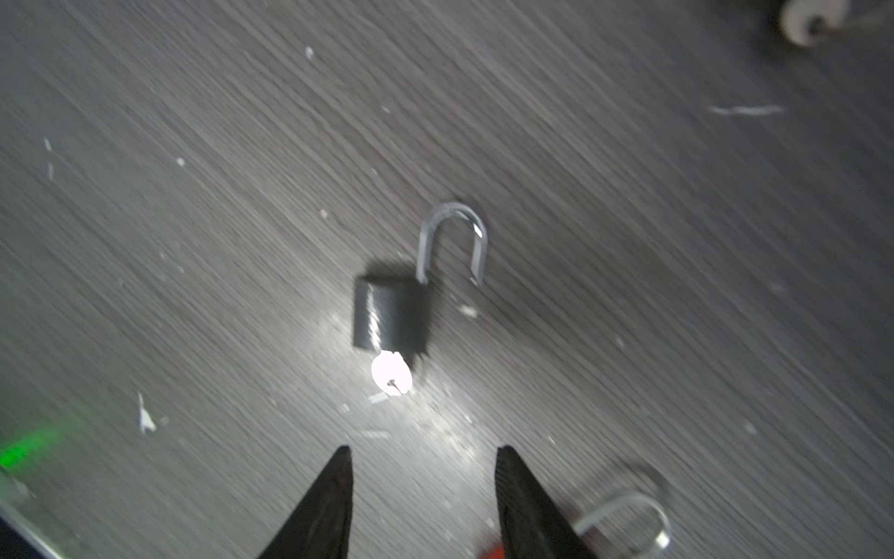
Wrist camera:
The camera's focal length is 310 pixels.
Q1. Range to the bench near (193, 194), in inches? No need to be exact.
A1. 6 inches.

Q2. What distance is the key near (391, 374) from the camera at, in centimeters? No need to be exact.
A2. 14 centimeters.

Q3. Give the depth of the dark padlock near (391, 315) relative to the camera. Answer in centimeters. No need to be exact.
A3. 13 centimeters.

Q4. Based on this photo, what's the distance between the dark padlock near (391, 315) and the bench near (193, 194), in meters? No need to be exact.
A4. 0.10 meters.

